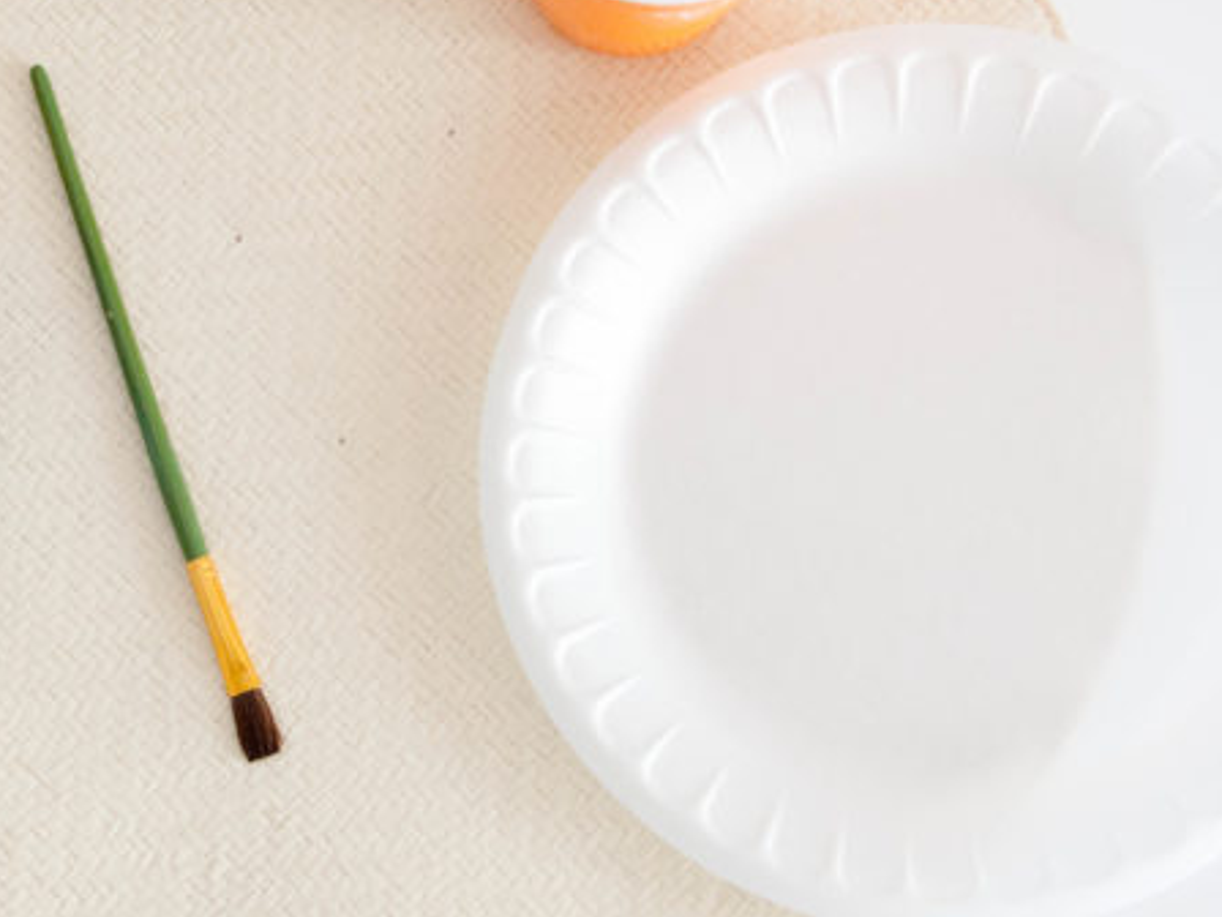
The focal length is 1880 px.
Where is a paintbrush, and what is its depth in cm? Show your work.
Position in the image: (156, 448)
Opposite edges: (34, 69), (263, 757)
Span in pixels = sqrt((263 - 34)^2 + (757 - 69)^2) = 725 px
Actual span ≈ 18.6 cm
Distance from the camera = focal length * actual span / span in pixels = 1880 * 18.6 / 725 = 48.2 cm
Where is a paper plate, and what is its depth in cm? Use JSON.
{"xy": [942, 478], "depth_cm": 47.7}
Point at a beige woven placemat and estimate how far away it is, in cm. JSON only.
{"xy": [290, 391], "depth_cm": 49.7}
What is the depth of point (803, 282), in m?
0.480
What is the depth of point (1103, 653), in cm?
46.5
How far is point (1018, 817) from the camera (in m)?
0.456
